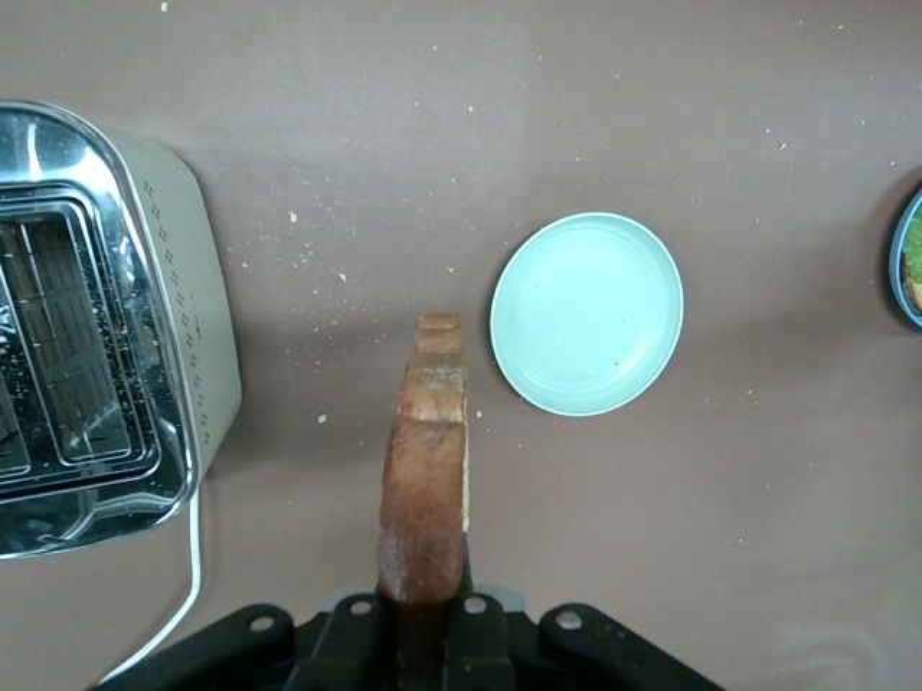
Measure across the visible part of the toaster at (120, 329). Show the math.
Real span ≈ 23.4 cm
Opposite edges: (120, 133), (120, 536)
Apparent span = 536 - 133 = 403 px
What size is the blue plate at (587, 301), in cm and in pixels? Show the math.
Real span ≈ 19.8 cm
Opposite edges: (586, 213), (586, 415)
Apparent span = 415 - 213 = 202 px
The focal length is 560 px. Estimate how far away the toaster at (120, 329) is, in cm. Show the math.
Depth = focal length * real span / apparent span = 560 * 23.4 / 403 = 32.5 cm
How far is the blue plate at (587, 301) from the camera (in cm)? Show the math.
Depth = focal length * real span / apparent span = 560 * 19.8 / 202 = 54.9 cm
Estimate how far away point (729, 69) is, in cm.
52.8
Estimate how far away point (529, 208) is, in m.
0.52
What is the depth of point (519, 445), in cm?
57.5
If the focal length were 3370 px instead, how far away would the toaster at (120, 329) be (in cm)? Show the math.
Depth = focal length * real span / apparent span = 3370 * 23.4 / 403 = 195.7 cm
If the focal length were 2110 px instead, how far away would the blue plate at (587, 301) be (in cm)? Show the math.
Depth = focal length * real span / apparent span = 2110 * 19.8 / 202 = 206.8 cm
